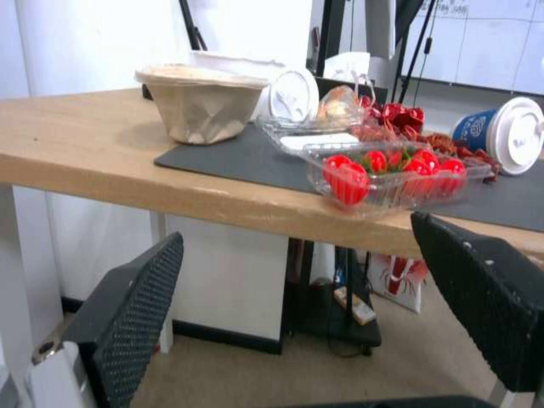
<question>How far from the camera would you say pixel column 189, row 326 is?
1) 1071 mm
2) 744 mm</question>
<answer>1</answer>
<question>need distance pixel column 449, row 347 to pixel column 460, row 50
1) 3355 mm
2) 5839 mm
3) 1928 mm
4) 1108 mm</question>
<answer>3</answer>
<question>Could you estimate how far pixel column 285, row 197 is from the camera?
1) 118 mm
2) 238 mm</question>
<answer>2</answer>
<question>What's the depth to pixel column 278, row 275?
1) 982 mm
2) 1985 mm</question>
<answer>1</answer>
